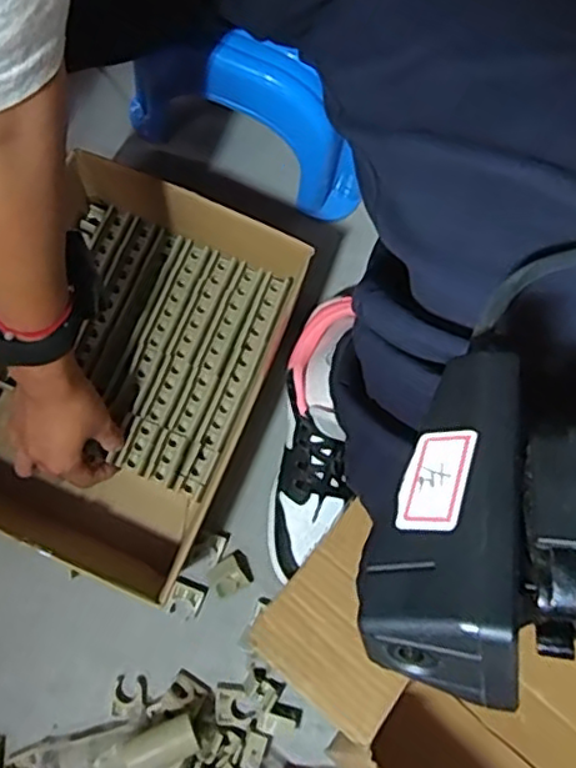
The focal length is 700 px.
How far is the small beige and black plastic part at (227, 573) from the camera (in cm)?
61.1
